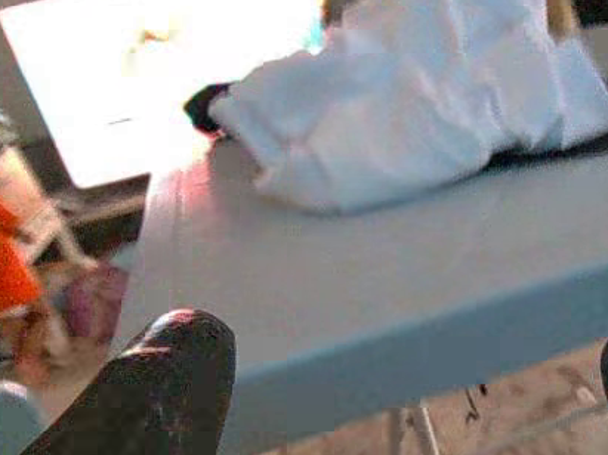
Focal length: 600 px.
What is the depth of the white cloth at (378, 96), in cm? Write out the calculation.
True span ≈ 20.1 cm
Edge pixels: (241, 140), (554, 41)
Span in the image = √((554 − 241)² + (140 − 41)²) = 328 px
Depth = focal length × true span ÷ span in the image = 600 × 20.1 ÷ 328 = 36.8 cm
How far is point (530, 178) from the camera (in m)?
0.311
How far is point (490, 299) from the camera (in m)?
0.227
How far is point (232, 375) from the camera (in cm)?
10.3
